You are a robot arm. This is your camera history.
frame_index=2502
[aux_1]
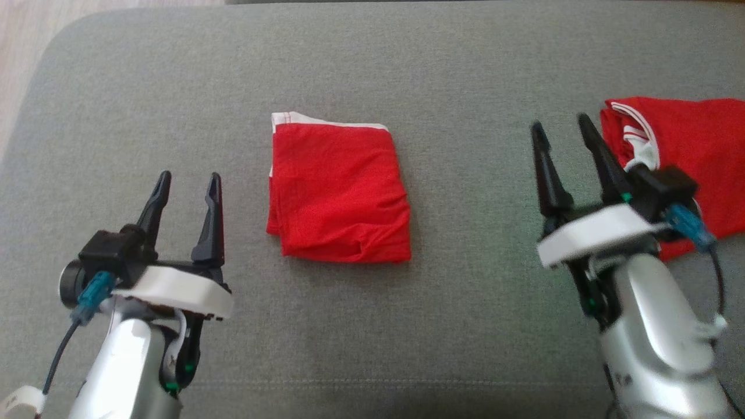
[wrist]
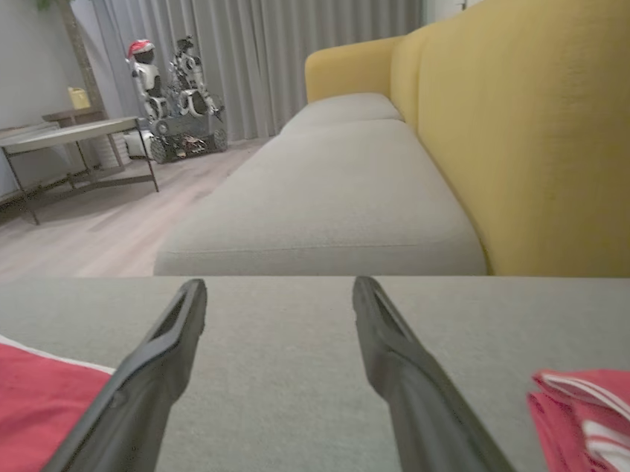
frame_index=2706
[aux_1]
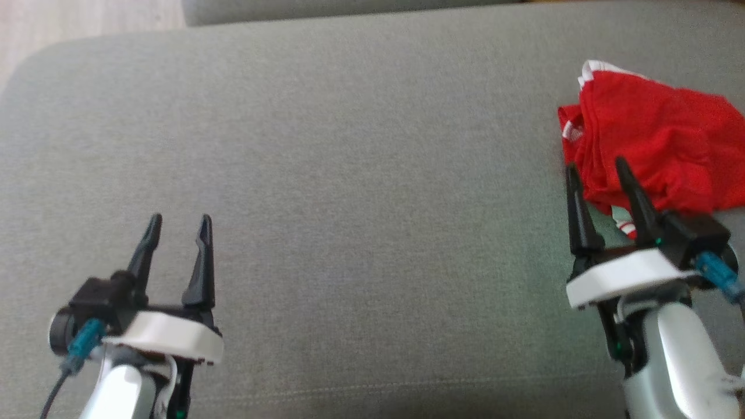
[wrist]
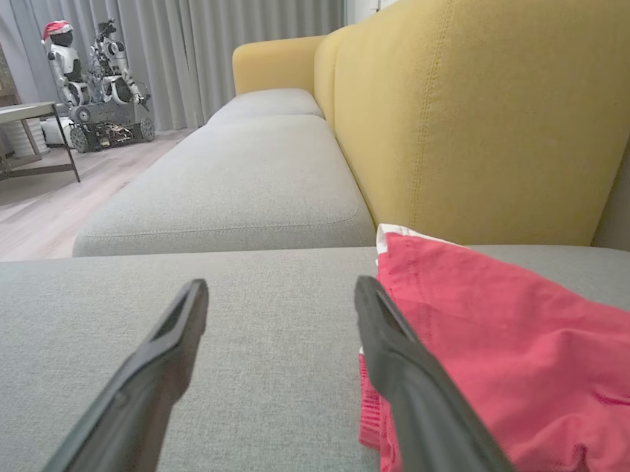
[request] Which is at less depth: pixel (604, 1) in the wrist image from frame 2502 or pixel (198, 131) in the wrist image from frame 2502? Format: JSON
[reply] {"value": "pixel (604, 1) in the wrist image from frame 2502"}
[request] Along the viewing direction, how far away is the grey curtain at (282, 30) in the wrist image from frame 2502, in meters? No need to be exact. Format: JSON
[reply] {"value_m": 3.4}
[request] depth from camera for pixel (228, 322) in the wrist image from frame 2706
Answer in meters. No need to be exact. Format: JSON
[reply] {"value_m": 0.3}
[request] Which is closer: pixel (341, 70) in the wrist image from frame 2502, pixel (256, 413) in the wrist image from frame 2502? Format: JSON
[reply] {"value": "pixel (256, 413) in the wrist image from frame 2502"}
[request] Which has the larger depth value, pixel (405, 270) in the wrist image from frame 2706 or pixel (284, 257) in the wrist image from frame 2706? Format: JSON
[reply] {"value": "pixel (284, 257) in the wrist image from frame 2706"}
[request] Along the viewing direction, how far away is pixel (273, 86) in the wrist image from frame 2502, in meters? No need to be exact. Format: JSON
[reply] {"value_m": 3.6}
